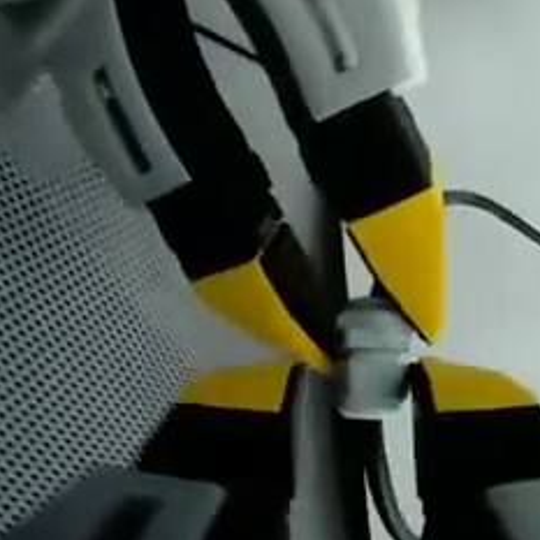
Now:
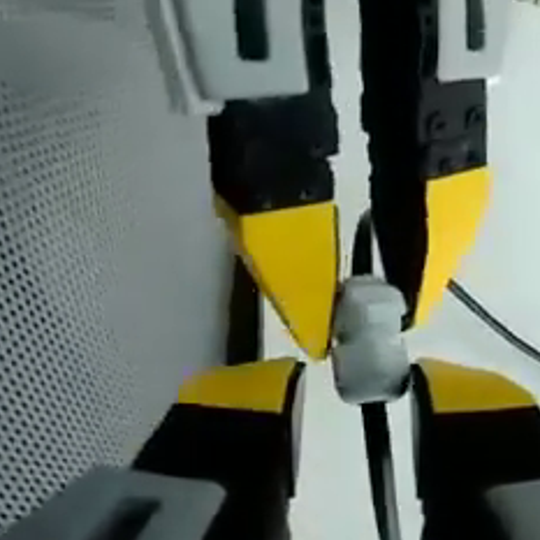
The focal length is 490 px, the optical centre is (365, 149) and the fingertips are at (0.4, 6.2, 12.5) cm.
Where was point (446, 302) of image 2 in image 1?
[532, 263]
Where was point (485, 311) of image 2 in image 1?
out of view
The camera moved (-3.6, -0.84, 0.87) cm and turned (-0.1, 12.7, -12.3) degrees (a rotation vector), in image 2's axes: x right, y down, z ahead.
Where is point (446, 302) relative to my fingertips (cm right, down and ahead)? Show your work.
Match in image 1: (532, 263)
Lens distortion: noticeable, but triangulation still works here
With the camera's turn undone = (532, 263) rotated by (0.1, -12.7, 12.3) degrees = (392, 277)
Parallax in x = 392 - 446 = -54 px
Pixels from centre = 392 - 365 = 27 px
Depth = (focal length × move right - pixels from centre × move ahead) / parallax = (490 × (-3.6) - 27 × 0.87) / (-54) = (-1764 - 23.49) / (-54) = -1787.49 / (-54) = 33.1 cm
Right of the camera ≈ 5.7 cm
Down from the camera ≈ 10.8 cm
Offset = (right, down, depth) - fingertips = (5.7, 10.8, 33.1) - (0.4, 6.2, 12.5) = (5.3, 4.6, 20.6) cm
Would the fingertips close on that exact spot? no
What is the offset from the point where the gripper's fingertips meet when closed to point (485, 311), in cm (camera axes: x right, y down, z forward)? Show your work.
Match in image 1: out of view, so can't triangulate
Depth ≈ 32.8 cm
Right of the camera ≈ 8.6 cm
Down from the camera ≈ 11.6 cm
Offset = (right, down, depth) - fingertips = (8.6, 11.6, 32.8) - (0.4, 6.2, 12.5) = (8.2, 5.4, 20.3) cm
Would the fingertips close on that exact spot? no
